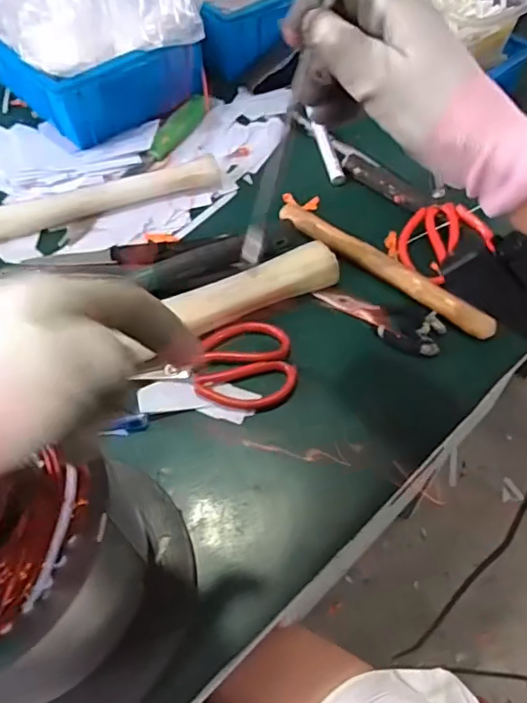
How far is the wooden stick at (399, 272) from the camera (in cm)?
54.7
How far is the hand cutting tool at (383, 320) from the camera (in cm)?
52.9
